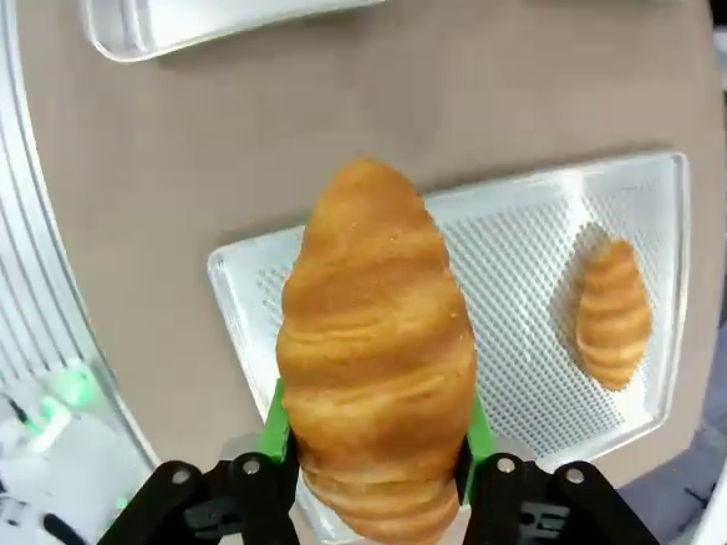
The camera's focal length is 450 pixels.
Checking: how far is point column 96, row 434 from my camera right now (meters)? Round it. 0.45 m
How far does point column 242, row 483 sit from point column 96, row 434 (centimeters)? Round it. 48 cm
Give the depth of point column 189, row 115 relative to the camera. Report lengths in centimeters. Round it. 27 cm
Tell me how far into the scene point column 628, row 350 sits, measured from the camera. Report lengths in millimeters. 324 mm
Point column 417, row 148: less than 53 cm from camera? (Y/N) Y
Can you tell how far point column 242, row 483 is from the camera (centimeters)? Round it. 9 cm
